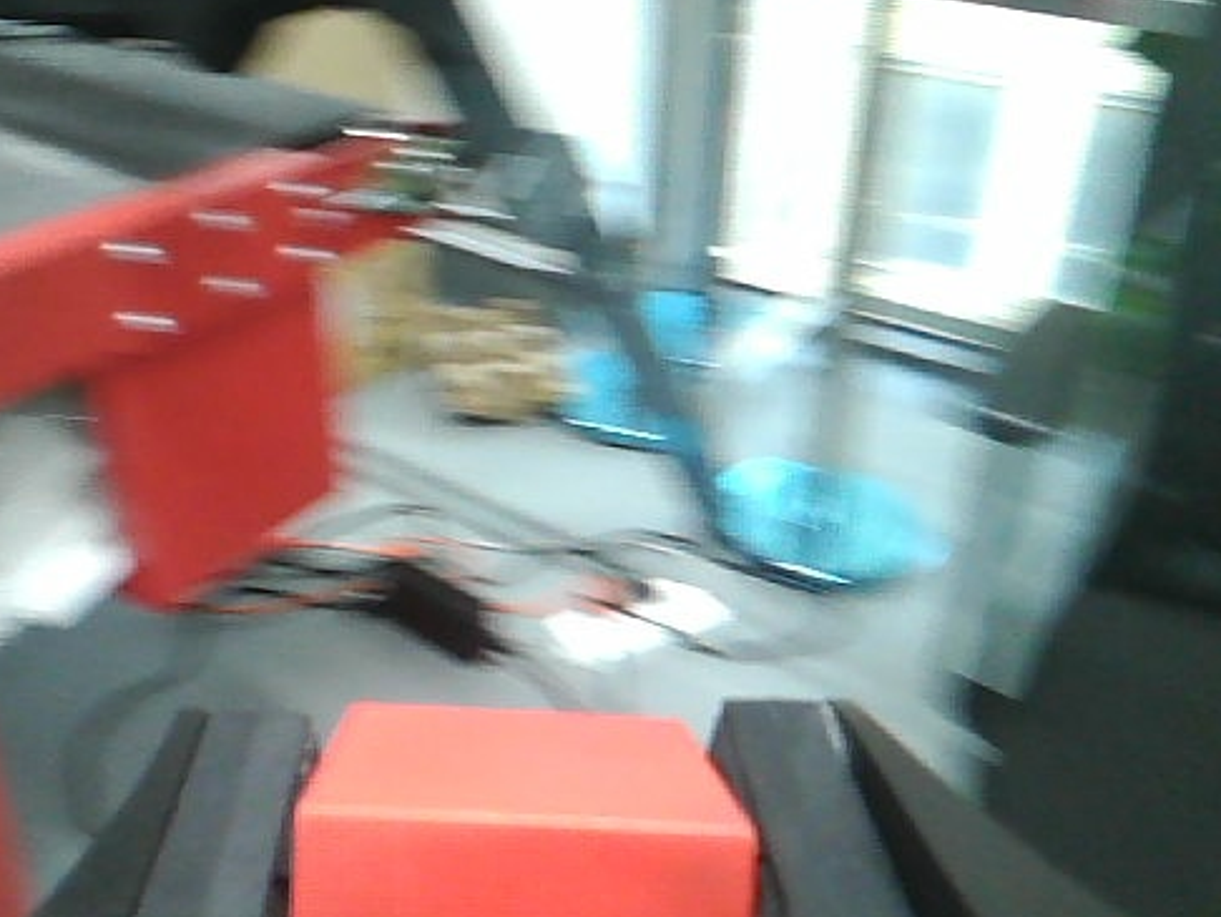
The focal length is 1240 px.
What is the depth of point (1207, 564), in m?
1.191
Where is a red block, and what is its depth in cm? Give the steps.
Position in the image: (526, 883)
Endpoints: (292, 898), (752, 904)
Span in the image = sqrt((752 - 292)^2 + (904 - 898)^2) = 460 px
True span: about 3.4 cm
Depth = focal length * true span / span in the image = 1240 * 3.4 / 460 = 9.2 cm
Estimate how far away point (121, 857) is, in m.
0.092
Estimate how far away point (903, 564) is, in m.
1.813
